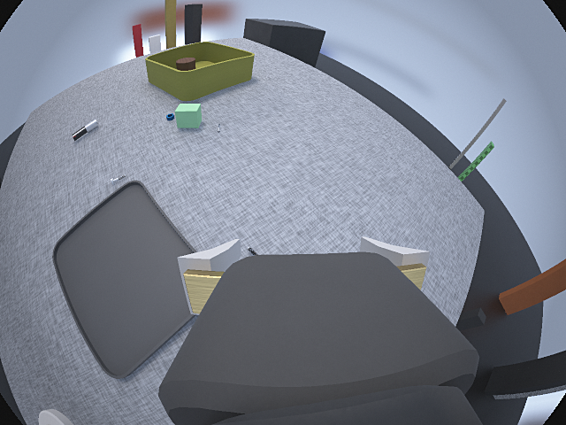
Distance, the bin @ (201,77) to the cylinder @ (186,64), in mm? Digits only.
156
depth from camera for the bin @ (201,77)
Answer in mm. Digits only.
385
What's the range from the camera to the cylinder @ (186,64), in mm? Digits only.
446
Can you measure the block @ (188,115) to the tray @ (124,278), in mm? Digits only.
298
